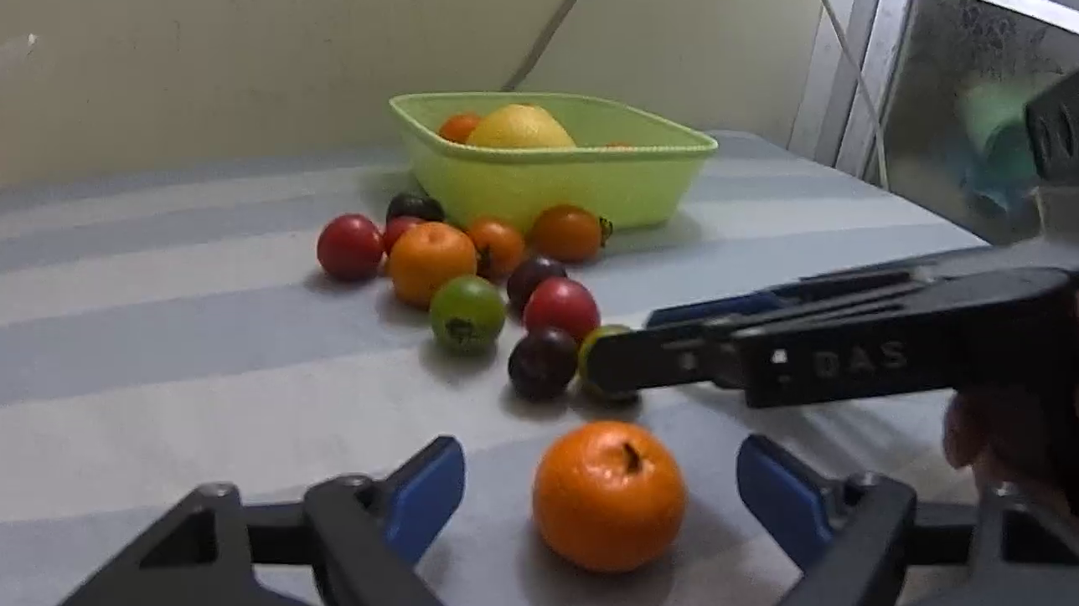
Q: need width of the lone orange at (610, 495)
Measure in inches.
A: 1.5 in
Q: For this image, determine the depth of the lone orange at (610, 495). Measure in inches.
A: 5.3 in
